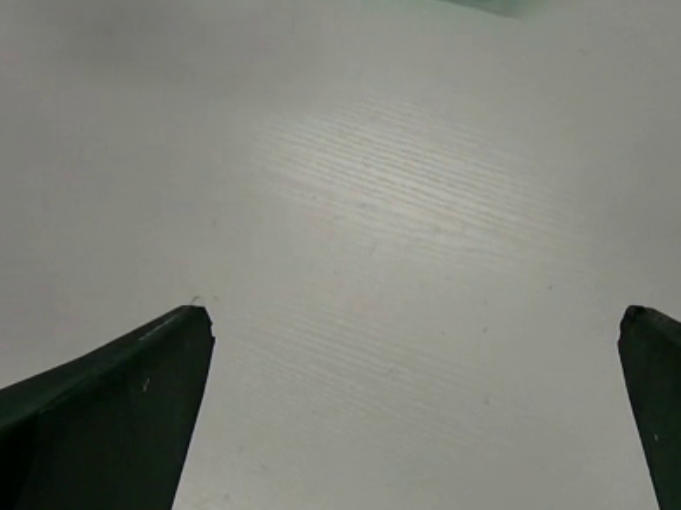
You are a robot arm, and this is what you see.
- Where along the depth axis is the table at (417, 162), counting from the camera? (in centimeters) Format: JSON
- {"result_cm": 39.4}
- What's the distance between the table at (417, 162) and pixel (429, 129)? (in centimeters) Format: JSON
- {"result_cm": 2.1}
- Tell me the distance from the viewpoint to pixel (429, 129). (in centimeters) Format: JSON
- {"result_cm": 39.7}
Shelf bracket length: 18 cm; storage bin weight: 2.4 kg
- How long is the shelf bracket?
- The shelf bracket is 18 cm long.
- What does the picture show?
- It shows an open gripper with dark fingers over a mostly empty, pale surface.
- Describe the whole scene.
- A pale, mostly bare surface fills the view, with a soft patch of reflected light and a few small specks on it. Two dark gripper fingers reach in from the lower left and lower right. A bit of something pale green shows at the top edge.
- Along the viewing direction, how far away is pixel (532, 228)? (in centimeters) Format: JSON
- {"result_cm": 36.6}
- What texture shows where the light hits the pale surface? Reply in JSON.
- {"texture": "fine wavy, grain-like lines"}
